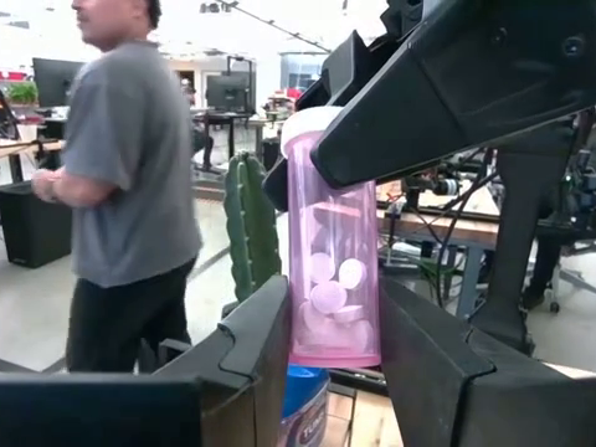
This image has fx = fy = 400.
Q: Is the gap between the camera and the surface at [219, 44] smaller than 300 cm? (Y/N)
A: N
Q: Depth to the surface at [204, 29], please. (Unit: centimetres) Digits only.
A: 518.8
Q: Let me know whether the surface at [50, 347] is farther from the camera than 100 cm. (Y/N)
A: Y
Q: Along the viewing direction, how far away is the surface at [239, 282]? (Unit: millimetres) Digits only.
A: 536
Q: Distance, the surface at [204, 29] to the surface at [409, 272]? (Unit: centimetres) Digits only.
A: 425.7
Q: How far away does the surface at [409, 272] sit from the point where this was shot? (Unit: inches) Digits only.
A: 105.6
